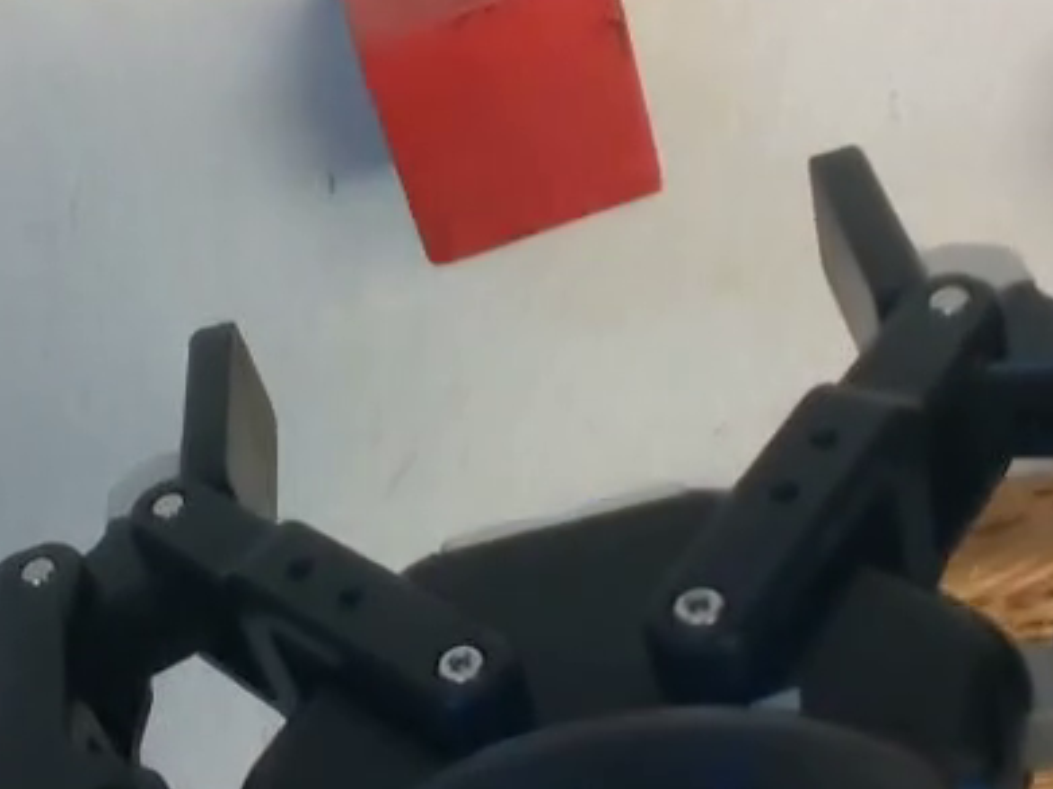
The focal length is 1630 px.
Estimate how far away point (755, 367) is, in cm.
41.0
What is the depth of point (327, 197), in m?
0.370
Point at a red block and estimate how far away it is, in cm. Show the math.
Location: (488, 20)
Edges: (379, 110), (626, 25)
Apparent size = sqrt((626 - 379)^2 + (110 - 25)^2) = 261 px
Real size ≈ 4.6 cm
Depth = focal length * real size / apparent size = 1630 * 4.6 / 261 = 28.7 cm
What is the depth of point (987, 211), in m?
0.388
